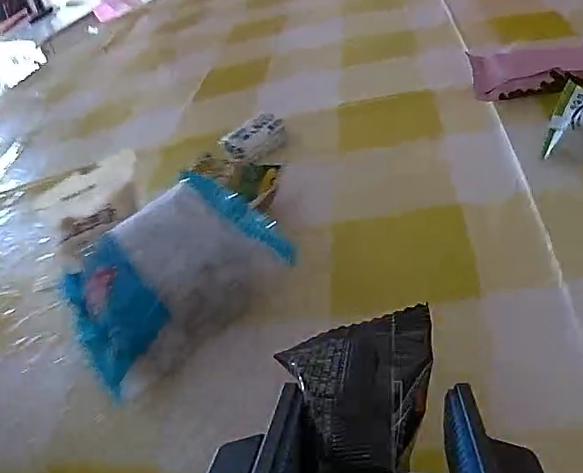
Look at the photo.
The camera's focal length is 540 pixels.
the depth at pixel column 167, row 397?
19.3 cm
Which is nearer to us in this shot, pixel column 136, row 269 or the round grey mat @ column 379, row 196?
not in the image
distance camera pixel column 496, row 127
26.2 cm
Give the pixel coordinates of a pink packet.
column 536, row 70
